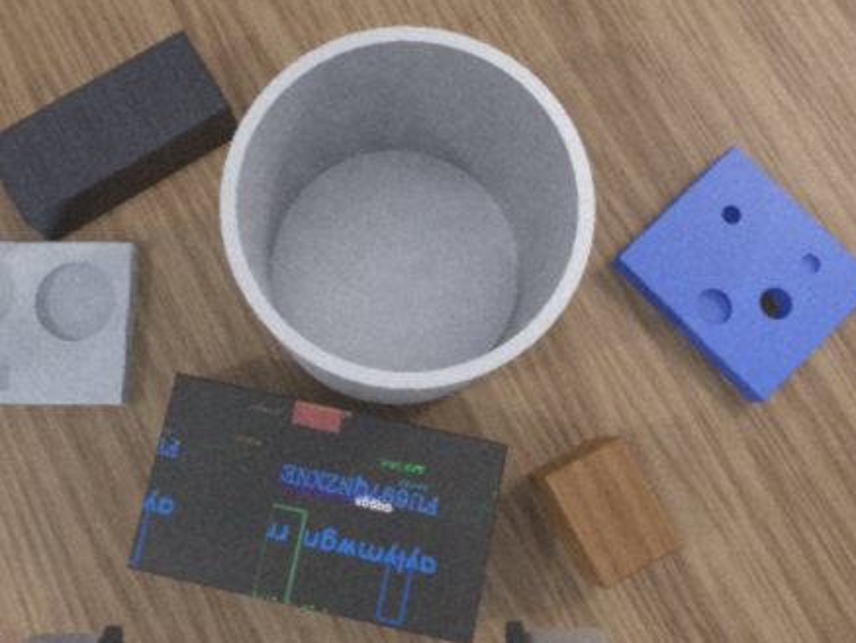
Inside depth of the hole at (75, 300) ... 6mm
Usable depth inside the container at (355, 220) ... 109mm
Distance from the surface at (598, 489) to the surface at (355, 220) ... 150mm
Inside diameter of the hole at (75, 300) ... 34mm
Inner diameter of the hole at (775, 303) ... 14mm
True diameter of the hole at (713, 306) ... 15mm
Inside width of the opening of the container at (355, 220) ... 108mm
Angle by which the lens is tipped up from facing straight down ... 9 deg
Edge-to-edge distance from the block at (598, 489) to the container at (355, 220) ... 44mm
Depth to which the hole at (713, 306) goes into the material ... 5mm
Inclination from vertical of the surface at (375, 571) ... 90 deg
